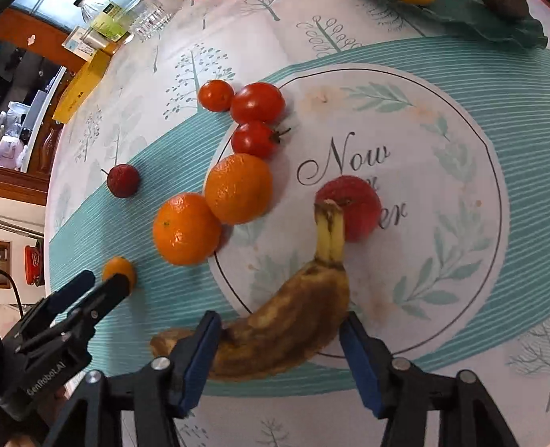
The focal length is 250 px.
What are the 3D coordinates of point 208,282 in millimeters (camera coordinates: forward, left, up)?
(159, 46, -39)

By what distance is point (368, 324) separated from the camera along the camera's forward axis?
0.385 ft

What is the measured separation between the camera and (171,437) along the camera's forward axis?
0.038 metres

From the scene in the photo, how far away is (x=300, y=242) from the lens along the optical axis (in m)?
0.140

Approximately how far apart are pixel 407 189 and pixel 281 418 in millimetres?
164

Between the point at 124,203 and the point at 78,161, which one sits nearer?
the point at 124,203

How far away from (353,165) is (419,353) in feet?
0.376

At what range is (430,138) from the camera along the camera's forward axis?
0.121 meters

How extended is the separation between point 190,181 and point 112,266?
0.097m

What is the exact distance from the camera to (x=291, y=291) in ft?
0.333

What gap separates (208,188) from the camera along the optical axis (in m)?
0.133

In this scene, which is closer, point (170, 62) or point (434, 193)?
point (434, 193)

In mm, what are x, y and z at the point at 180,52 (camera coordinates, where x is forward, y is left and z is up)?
(237, 119, 220)

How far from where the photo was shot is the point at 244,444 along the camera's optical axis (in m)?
0.126

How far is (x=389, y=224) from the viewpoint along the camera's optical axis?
0.123m

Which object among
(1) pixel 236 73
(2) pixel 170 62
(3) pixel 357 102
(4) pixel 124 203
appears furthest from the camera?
(2) pixel 170 62

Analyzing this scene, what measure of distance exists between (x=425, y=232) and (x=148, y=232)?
206mm

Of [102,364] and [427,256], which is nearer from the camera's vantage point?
[427,256]

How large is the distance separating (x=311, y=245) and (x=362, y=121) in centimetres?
8.6

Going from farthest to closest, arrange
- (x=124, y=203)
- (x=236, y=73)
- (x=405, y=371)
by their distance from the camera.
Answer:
(x=124, y=203) > (x=236, y=73) > (x=405, y=371)

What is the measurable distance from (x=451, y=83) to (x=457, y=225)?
4.21 inches

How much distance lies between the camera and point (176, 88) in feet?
0.715

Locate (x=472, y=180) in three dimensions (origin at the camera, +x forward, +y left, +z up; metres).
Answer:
(0.108, -0.115, 0.029)
